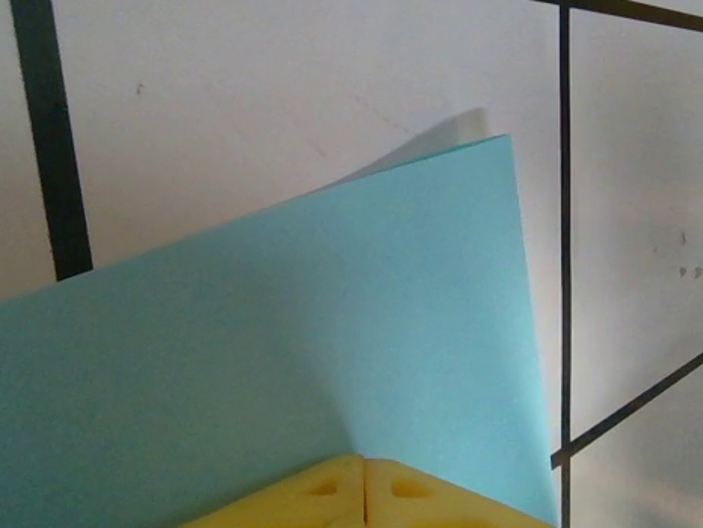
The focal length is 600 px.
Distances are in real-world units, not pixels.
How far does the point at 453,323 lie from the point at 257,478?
0.143 feet

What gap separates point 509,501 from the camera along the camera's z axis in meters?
0.120

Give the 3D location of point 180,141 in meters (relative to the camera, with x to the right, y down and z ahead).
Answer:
(-0.020, -0.015, 0.071)

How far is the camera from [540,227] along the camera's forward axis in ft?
0.402

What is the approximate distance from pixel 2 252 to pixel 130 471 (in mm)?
29

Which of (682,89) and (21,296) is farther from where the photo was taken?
(682,89)

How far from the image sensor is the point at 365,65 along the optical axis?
89 millimetres

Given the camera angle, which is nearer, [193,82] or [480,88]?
[193,82]

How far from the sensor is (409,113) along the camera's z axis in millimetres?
95

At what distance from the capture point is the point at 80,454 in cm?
6.7

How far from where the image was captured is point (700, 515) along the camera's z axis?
0.204 metres

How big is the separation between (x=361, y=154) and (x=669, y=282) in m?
0.119

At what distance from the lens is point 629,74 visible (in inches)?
5.54

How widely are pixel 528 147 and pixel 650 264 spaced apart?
6.5 cm

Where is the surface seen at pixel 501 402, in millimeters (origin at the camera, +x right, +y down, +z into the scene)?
(30, 27, 117)

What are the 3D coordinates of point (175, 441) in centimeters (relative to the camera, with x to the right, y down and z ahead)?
(-2.2, 2.2, 7.4)

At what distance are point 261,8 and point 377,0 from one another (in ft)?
0.068

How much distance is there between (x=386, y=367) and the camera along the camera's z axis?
97mm

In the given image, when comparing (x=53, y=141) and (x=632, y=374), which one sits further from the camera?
(x=632, y=374)

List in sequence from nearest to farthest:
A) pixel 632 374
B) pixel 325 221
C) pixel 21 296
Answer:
pixel 21 296
pixel 325 221
pixel 632 374

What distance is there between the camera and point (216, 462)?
0.078 m

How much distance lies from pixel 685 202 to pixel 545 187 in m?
0.072

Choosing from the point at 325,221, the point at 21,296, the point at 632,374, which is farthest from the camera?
the point at 632,374
